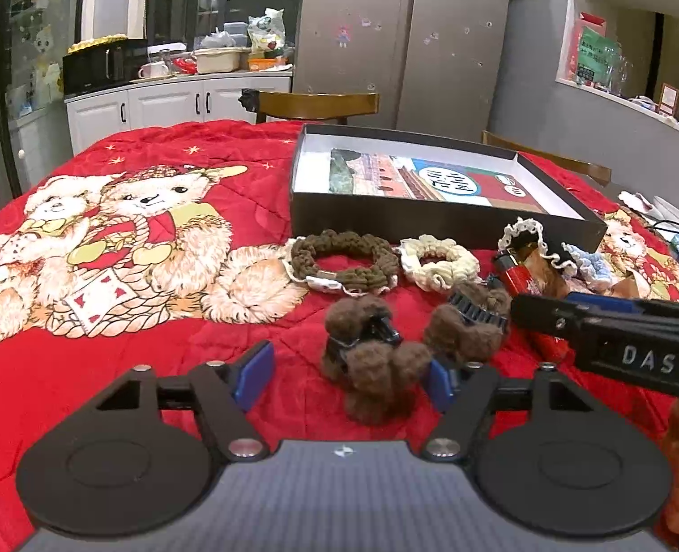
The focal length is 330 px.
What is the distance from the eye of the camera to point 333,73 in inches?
47.01

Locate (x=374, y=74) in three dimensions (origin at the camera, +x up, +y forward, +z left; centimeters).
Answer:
(83.8, 121.6, -14.5)

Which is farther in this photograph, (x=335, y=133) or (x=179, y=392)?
(x=335, y=133)

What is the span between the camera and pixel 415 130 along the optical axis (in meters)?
1.393

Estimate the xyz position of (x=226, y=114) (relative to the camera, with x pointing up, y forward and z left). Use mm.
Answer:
(843, 1547, 599)

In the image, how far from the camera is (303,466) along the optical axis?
0.056 metres

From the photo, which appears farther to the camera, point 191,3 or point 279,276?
point 191,3

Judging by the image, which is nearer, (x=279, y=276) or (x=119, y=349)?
(x=119, y=349)

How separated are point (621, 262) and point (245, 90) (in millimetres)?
1124

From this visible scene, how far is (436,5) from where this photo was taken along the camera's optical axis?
102.7 cm

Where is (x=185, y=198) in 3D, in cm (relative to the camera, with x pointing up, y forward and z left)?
(7.7, 30.6, 15.5)

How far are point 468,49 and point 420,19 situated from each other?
0.268 m

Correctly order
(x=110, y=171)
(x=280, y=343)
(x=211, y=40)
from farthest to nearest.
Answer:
(x=211, y=40), (x=110, y=171), (x=280, y=343)

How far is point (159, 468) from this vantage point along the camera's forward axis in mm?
49

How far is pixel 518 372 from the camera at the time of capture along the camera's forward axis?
173mm

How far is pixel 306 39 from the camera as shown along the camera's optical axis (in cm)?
108.7

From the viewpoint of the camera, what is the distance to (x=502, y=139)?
2.304ft

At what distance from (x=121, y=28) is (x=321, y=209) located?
2.345 m

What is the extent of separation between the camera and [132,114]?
56.08 inches

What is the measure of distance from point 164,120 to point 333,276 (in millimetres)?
1798

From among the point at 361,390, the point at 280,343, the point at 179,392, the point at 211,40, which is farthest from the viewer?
the point at 211,40

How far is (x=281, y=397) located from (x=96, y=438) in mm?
106

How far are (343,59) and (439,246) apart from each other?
4.113ft
